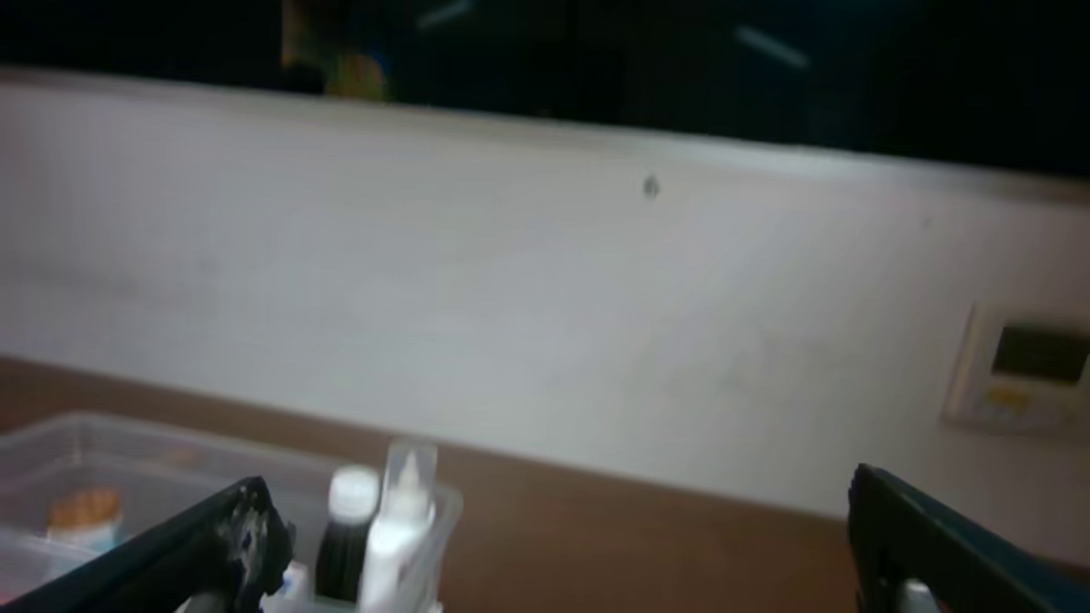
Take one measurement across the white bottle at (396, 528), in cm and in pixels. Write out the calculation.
True size ≈ 3.3 cm
Edges: (373, 523), (424, 536)
Apparent size = √((424 − 373)² + (536 − 523)²) = 53 px
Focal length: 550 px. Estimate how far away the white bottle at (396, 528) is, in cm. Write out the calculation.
Depth = focal length × true size ÷ apparent size = 550 × 3.3 ÷ 53 = 34.2 cm
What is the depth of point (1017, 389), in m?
0.556
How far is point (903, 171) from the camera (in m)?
0.551
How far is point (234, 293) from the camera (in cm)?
70.7
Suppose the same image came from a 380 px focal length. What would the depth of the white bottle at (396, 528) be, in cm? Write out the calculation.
Depth = focal length × true size ÷ apparent size = 380 × 3.3 ÷ 53 = 23.7 cm
